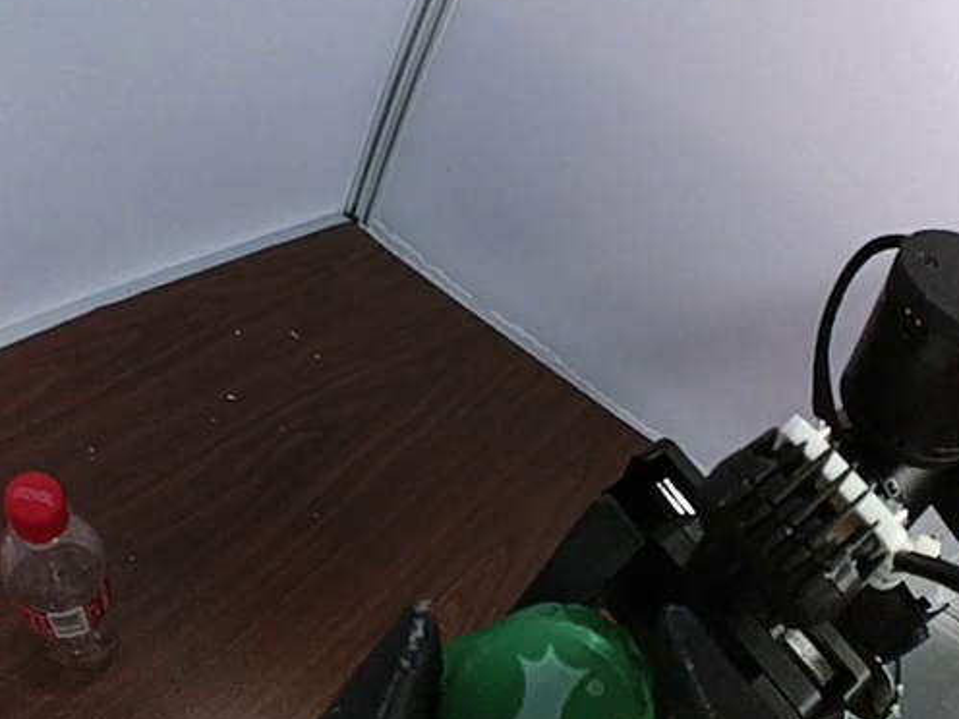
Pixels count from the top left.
[request] Would swinging the camera left bring the cap seen at (35, 503) closer to the middle of the image?
[reply] yes
[request] Would a gripper entering from the right border of the photo reach the short bottle seen at (53, 559) sooner than one entering from the left border?
[reply] no
[request] If the camera pans left, does the cap seen at (35, 503) leave the frame earlier or later than whatever is at the centre right now?
[reply] later
